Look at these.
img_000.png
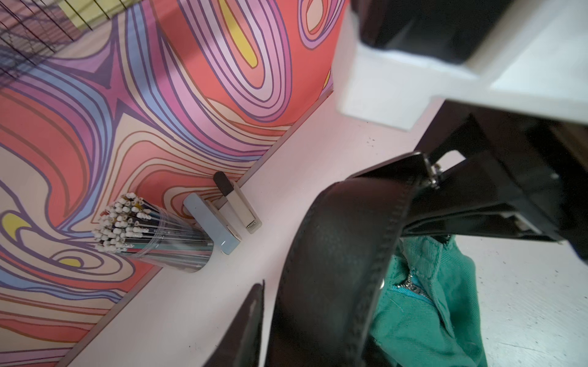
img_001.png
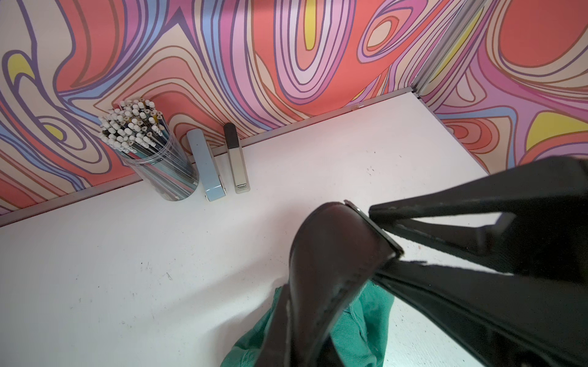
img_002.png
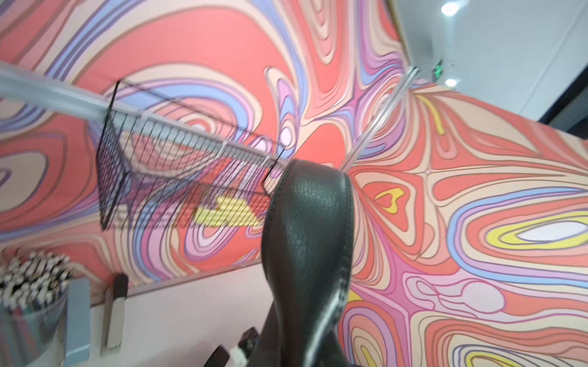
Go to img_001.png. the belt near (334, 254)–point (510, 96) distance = 0.73 metres
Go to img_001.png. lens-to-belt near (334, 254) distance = 0.08 metres
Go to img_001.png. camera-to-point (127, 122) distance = 0.29 metres
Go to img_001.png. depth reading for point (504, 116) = 0.55 metres
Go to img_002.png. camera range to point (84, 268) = 0.46 metres
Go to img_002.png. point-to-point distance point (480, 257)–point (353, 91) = 0.61 metres
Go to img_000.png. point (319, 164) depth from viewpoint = 0.49 metres
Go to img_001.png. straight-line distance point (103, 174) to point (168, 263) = 0.24 metres
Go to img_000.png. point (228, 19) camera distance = 0.36 metres
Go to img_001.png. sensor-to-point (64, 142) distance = 0.36 metres
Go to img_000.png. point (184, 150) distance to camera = 0.42 metres
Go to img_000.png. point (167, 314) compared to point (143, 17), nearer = Point (143, 17)
